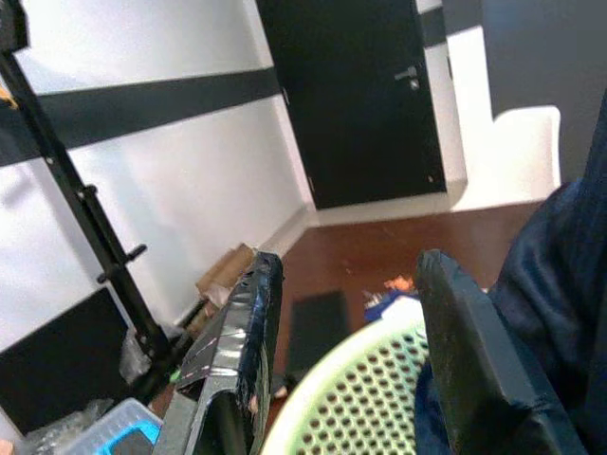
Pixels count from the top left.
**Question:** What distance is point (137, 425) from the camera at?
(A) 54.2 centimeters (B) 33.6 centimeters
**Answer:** B

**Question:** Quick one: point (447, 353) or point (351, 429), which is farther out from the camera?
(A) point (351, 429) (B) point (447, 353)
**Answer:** A

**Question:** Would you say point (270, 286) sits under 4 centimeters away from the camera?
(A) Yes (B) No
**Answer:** B

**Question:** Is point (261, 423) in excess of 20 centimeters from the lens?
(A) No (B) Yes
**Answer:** A

